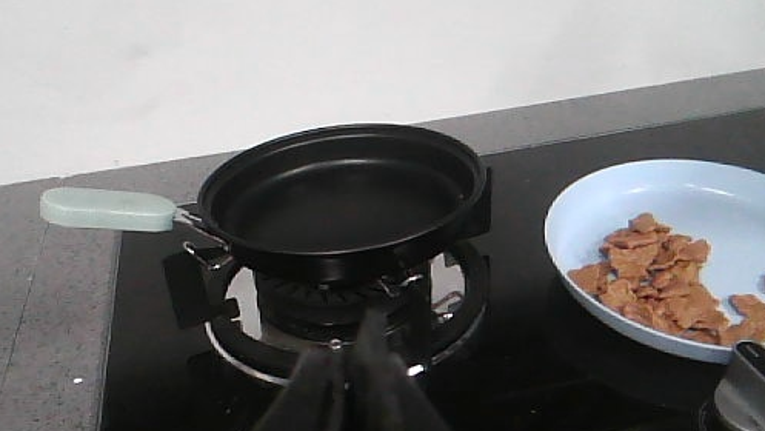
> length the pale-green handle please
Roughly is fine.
6 cm.
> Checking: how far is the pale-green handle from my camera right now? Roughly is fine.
37 cm.
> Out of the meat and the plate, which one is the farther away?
The plate.
